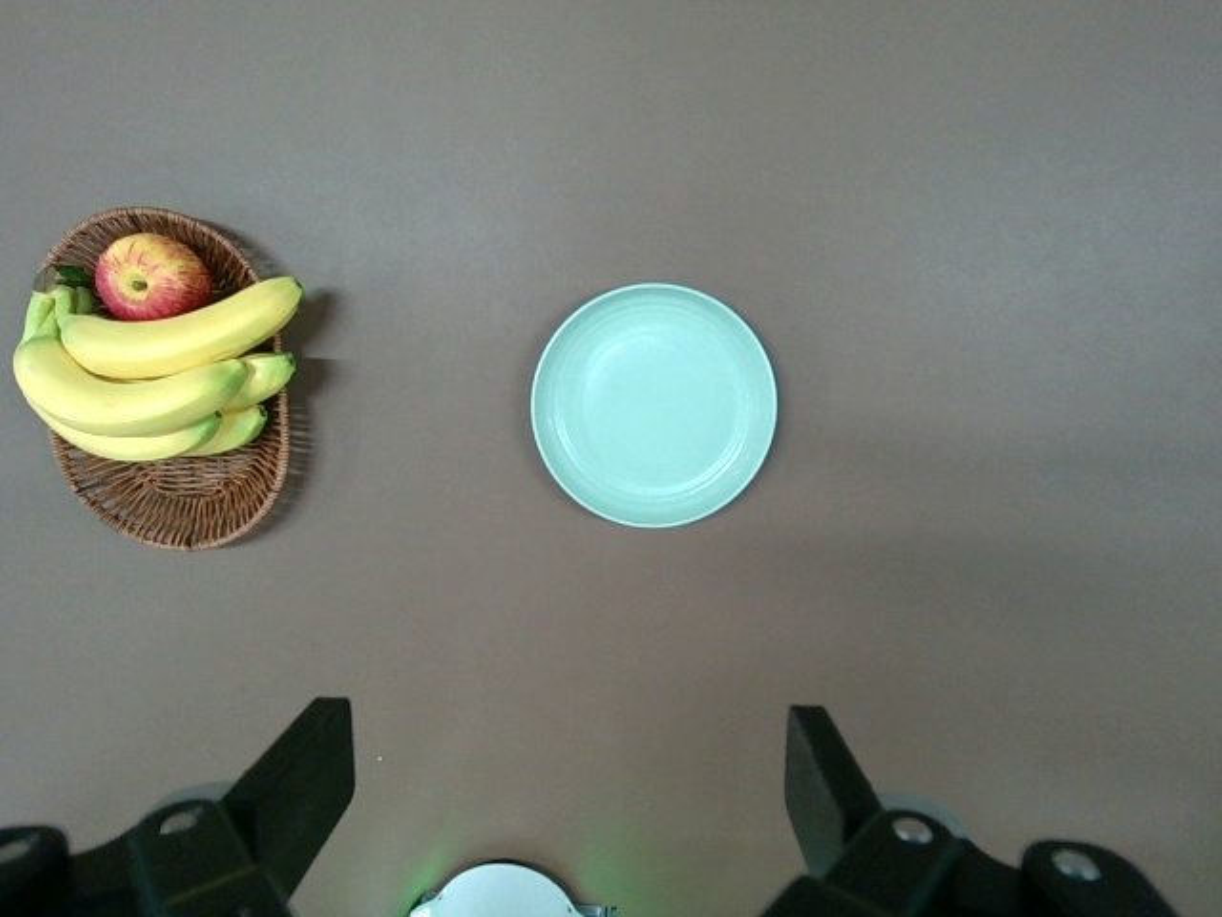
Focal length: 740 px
Q: Looking at the picture, what's the actual width of the plate at (x=652, y=405)?
(1) 13.0 cm
(2) 8.4 cm
(3) 20.1 cm
A: 3
Q: Checking: how far is the basket at (x=182, y=499) from my camera right now?
(1) 64.7 cm
(2) 29.7 cm
A: 1
Q: i need the depth for the plate at (x=652, y=405)
(1) 62.0 cm
(2) 29.6 cm
(3) 6.7 cm
(4) 14.1 cm
A: 1
